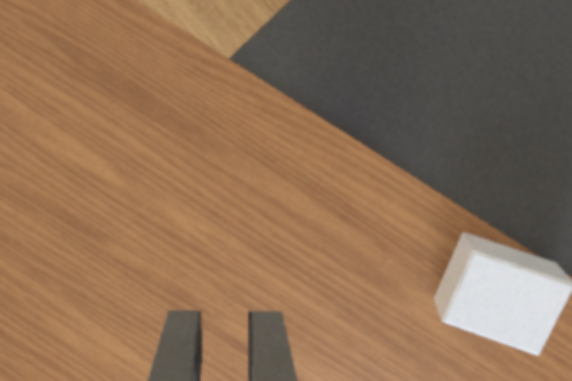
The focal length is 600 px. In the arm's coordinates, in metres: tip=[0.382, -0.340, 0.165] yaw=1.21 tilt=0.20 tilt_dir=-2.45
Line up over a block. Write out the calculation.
Block: pixel (501, 294)
Going straight down, the gripper lands at: (269, 220)
Error right in the image ≈ 0.096 m
Error up in the image ≈ -0.016 m
Image right, in the arm's axes = (cos(yaw), sin(yaw)) = (cos(1.21), sin(1.21)) = (0.353, 0.936)
Image up, in the arm's axes = (-sin(yaw), cos(yaw)) = (-0.936, 0.353)
Move = error right * image right + error up * image up = 0.096 * (0.353, 0.936) + (-0.016) * (-0.936, 0.353) = (0.049, 0.084) m
New position = tip + move = (0.382, -0.340) + (0.049, 0.084) = (0.431, -0.256) m
Distance to move = sqrt(0.049^2 + 0.084^2) = 0.097 m
Lined up before moving (within 0.02 m)? 0.097 >= 0.02, so no
